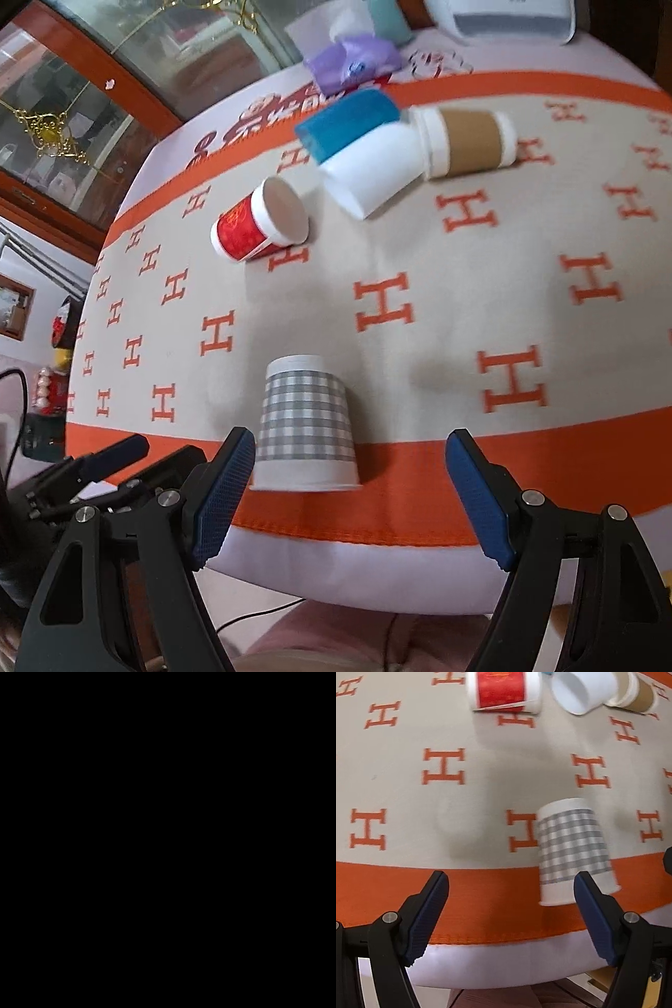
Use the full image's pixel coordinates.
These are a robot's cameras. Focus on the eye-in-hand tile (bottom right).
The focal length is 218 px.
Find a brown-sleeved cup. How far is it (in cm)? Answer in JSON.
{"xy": [634, 689], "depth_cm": 24.3}
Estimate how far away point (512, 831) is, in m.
0.229
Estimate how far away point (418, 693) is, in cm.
24.9
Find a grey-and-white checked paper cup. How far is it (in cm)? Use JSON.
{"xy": [571, 850], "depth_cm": 17.2}
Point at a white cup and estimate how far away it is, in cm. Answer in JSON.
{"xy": [583, 686], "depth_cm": 23.1}
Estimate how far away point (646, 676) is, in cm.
36.5
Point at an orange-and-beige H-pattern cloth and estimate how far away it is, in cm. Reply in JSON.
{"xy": [376, 762], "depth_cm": 21.9}
